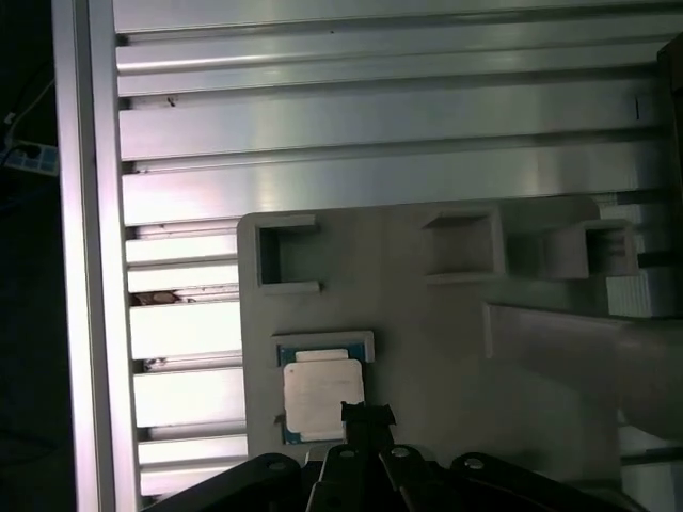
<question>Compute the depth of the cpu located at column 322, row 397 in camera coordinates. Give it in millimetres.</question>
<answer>The cpu located at column 322, row 397 sits about 229 millimetres away.</answer>
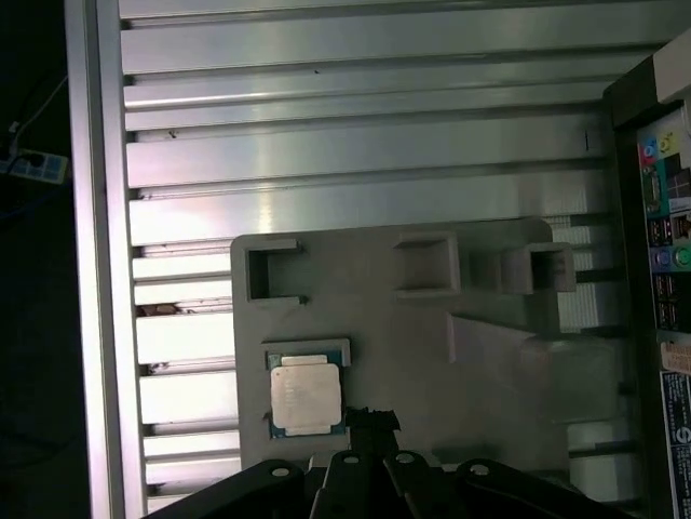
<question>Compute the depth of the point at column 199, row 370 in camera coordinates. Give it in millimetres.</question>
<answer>The point at column 199, row 370 sits about 287 millimetres away.</answer>
